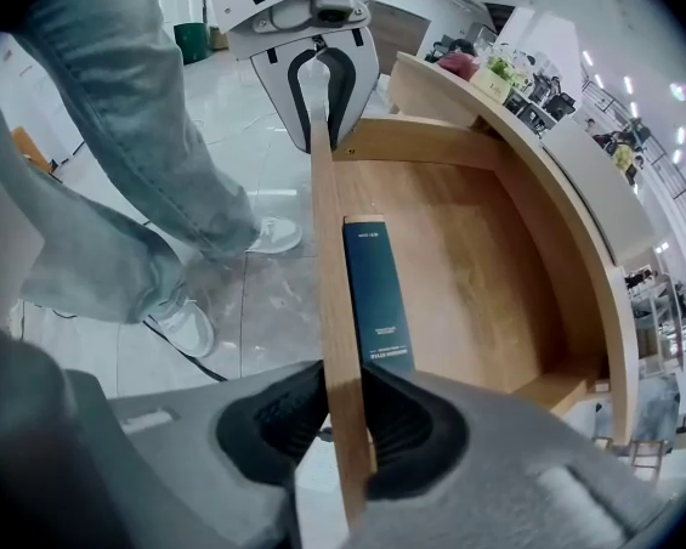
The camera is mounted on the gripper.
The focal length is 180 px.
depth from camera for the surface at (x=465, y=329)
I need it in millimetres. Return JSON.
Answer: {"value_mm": 165}
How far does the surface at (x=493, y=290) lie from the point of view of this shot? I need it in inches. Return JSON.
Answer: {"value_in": 7.1}
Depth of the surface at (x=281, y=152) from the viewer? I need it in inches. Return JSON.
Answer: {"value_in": 27.6}
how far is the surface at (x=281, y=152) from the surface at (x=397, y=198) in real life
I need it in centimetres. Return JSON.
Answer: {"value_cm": 74.0}
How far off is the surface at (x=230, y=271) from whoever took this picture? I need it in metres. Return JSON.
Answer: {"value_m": 0.484}
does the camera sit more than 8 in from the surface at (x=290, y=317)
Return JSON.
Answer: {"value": true}
